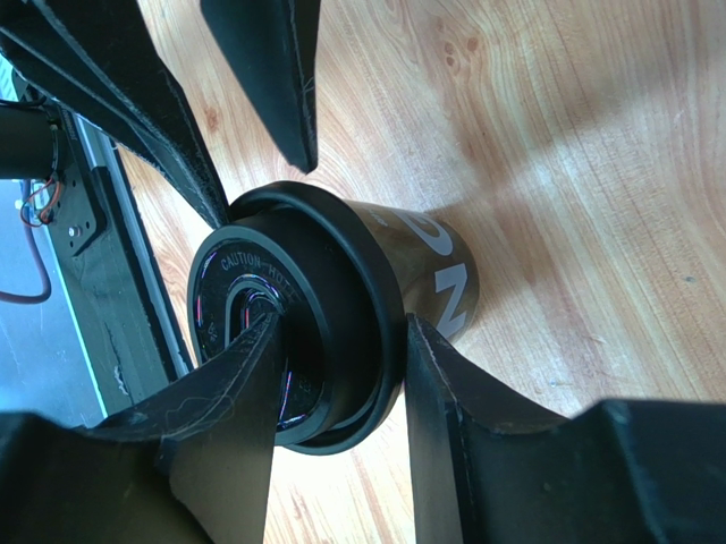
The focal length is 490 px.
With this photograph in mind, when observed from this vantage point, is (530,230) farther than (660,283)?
Yes

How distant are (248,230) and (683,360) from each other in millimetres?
159

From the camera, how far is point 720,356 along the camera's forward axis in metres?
0.172

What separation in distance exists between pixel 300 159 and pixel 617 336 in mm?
137

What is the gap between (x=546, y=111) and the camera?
193mm

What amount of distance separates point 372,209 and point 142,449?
135 millimetres

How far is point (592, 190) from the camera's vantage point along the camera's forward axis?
18.8cm

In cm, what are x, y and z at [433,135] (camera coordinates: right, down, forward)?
(3.2, -6.2, 22.2)

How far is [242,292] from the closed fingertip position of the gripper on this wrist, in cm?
3.2

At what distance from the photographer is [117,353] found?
0.425 m

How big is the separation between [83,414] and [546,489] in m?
0.548

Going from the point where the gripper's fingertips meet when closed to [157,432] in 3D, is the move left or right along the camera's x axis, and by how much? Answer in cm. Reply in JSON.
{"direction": "left", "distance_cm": 2.0}

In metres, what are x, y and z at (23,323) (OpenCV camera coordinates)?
(-0.399, 0.061, 0.552)

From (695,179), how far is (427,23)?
0.409ft

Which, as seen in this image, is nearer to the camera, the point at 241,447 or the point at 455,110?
the point at 241,447

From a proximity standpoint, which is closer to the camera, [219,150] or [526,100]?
[526,100]

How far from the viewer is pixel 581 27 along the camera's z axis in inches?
7.16

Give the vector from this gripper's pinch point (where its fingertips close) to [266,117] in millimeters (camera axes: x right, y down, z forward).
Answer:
(-26, -70, 18)

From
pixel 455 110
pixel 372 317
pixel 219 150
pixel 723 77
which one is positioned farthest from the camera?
pixel 219 150

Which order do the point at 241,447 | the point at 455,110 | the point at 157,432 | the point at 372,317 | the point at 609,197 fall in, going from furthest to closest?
the point at 455,110, the point at 609,197, the point at 372,317, the point at 241,447, the point at 157,432

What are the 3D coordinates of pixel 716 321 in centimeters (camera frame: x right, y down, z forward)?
(12.1, 1.7, 17.2)

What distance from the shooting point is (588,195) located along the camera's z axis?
189 mm

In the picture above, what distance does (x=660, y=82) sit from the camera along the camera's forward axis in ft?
0.559

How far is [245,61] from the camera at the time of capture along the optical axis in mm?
155

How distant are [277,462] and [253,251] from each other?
225 millimetres

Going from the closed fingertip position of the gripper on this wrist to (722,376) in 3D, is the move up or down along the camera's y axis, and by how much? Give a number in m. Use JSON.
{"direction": "down", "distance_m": 0.020}

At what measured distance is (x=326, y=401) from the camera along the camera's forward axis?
0.135m
